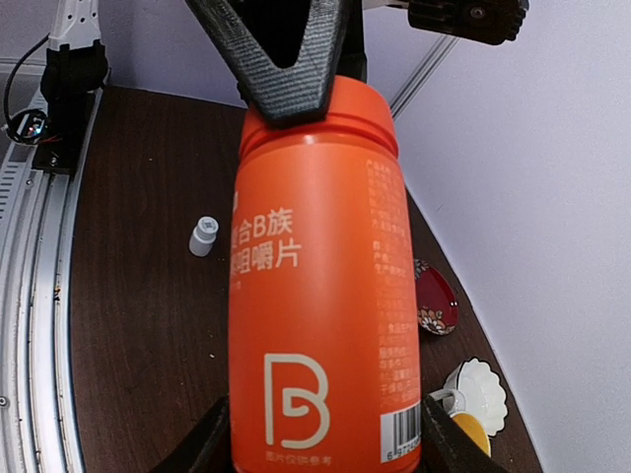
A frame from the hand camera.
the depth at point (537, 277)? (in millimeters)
It's roughly 567 mm from the lens.
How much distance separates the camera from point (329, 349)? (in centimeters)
It's roughly 6.7 cm from the lens.
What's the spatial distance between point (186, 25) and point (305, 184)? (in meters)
approx 0.648 m
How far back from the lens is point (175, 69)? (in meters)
It's 0.594 m away.
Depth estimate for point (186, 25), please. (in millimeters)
Estimated at 525 mm.
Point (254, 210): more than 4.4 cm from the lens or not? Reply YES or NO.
YES
